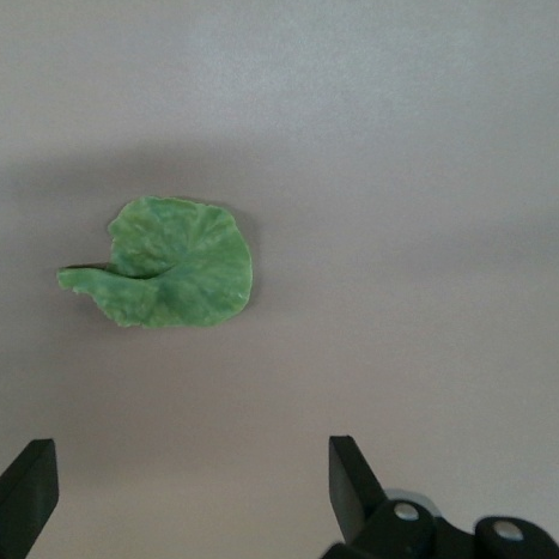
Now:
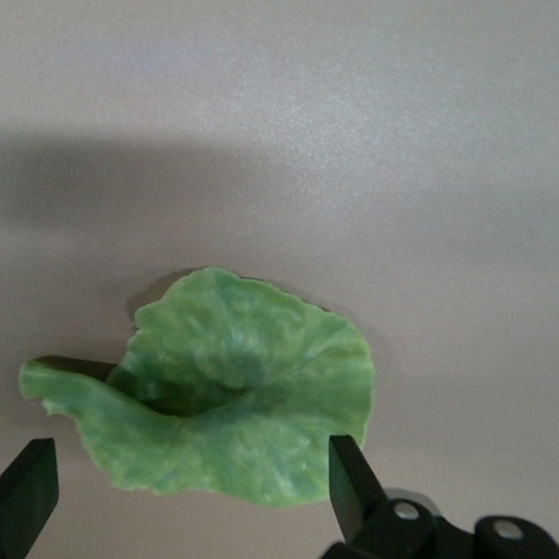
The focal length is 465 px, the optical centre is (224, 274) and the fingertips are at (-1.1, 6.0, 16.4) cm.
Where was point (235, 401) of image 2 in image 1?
[175, 267]
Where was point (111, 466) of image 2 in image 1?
[116, 315]
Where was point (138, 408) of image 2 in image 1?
[123, 281]
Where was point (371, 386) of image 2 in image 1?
[243, 241]
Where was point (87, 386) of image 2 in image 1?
[94, 273]
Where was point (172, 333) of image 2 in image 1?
[130, 235]
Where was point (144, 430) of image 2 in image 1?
[129, 292]
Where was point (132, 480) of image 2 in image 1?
[128, 321]
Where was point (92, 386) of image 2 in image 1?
[96, 272]
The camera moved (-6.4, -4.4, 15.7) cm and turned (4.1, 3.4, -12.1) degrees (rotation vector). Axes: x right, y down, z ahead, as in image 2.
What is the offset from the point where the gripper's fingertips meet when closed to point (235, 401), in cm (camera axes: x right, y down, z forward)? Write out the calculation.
Match in image 1: (175, 267)
Lens distortion: small
With the camera's turn undone = (175, 267) rotated by (-4.1, -3.4, 12.1) degrees = (146, 287)
Shift in y = 287 − 401 = -114 px
Pixels from centre = 287 − 274 = 13 px
Depth = (focal length × move down − pixels from centre × move ahead) ÷ shift = (465 × (-4.4) − 13 × 15.7) ÷ (-114) = (-2046 − 204.1) ÷ (-114) = -2250.1 ÷ (-114) = 19.7 cm
Right of the camera = (x − centre x) × depth ÷ focal length = (235 − 224) × 19.7 ÷ 465 = 0.5 cm
Down from the camera = (y − centre y) × depth ÷ focal length = (401 − 274) × 19.7 ÷ 465 = 5.4 cm
From the fingertips = (right, down, depth) − fingertips = (0.5, 5.4, 19.7) − (-1.1, 6.0, 16.4) = (1.6, -0.6, 3.3) cm
If I closed now, would that point be between the fingertips? no
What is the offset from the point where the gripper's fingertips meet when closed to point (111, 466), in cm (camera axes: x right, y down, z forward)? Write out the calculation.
Match in image 1: (116, 315)
Lens distortion: small
With the camera's turn undone = (116, 315) rotated by (-4.1, -3.4, 12.1) degrees = (76, 322)
Shift in y = 322 − 466 = -144 px
Pixels from centre = 322 − 274 = 48 px
Depth = (focal length × move down − pixels from centre × move ahead) ÷ shift = (465 × (-4.4) − 48 × 15.7) ÷ (-144) = (-2046 − 753.6) ÷ (-144) = -2799.6 ÷ (-144) = 19.4 cm
Right of the camera = (x − centre x) × depth ÷ focal length = (111 − 224) × 19.4 ÷ 465 = -4.7 cm
Down from the camera = (y − centre y) × depth ÷ focal length = (466 − 274) × 19.4 ÷ 465 = 8.0 cm
From the fingertips = (right, down, depth) − fingertips = (-4.7, 8.0, 19.4) − (-1.1, 6.0, 16.4) = (-3.6, 2.0, 3.0) cm
If I closed now, would that point be between the fingertips? no
